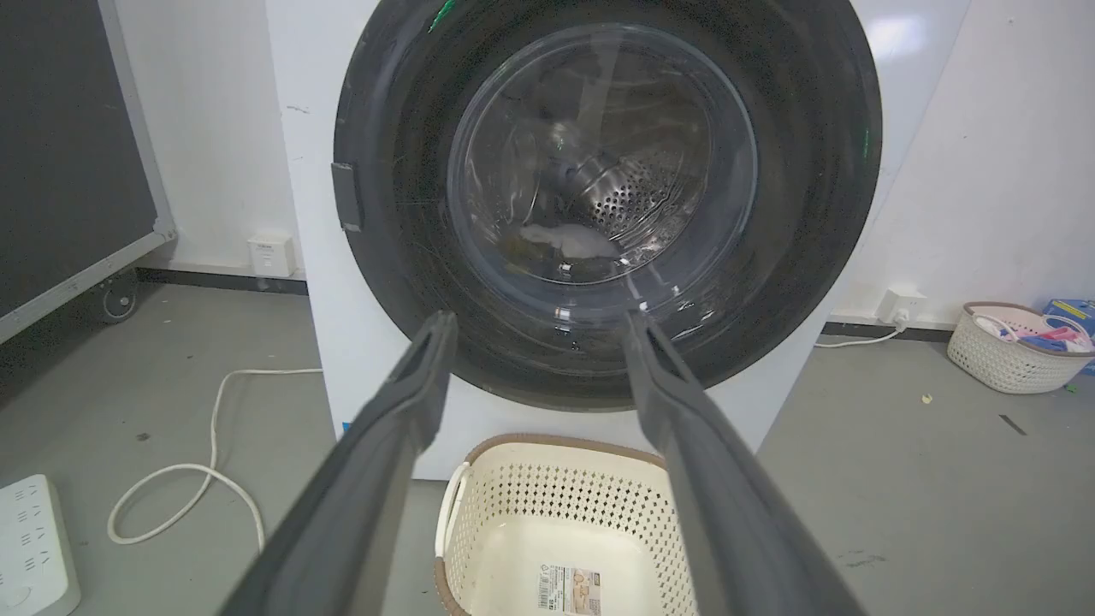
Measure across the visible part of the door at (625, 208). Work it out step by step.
Real size ≈ 48.9 cm
Edge pixels: (336, 208), (870, 208)
Apparent size = 870 - 336 = 534 px
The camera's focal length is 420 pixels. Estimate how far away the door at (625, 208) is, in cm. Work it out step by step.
Depth = focal length × real size / apparent size = 420 × 48.9 / 534 = 38.5 cm
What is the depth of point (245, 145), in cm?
90.9
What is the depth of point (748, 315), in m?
0.443
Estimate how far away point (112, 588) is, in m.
0.479
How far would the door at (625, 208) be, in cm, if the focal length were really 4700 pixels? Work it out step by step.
Depth = focal length × real size / apparent size = 4700 × 48.9 / 534 = 430.4 cm
